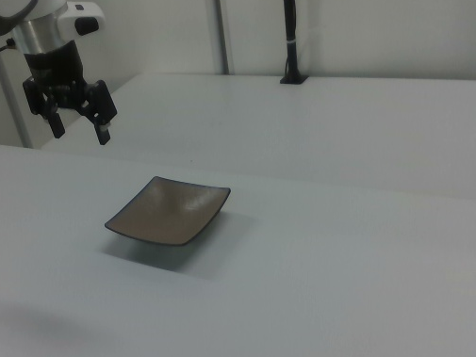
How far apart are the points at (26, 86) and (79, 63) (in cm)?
10.4
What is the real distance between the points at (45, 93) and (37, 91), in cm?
2.3
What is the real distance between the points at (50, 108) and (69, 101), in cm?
5.1
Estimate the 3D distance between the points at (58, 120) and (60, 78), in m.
0.126
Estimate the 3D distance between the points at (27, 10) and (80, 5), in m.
0.114
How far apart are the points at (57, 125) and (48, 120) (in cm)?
1.8
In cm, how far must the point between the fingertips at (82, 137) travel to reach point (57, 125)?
4.8
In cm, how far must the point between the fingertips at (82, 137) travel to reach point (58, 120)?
5.1
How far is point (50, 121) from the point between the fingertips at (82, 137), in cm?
5.7
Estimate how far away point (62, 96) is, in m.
0.851
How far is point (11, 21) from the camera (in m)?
0.695
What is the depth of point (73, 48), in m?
0.819
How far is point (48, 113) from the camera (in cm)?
90.4
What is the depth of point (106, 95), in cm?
84.7
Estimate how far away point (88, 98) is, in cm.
87.5
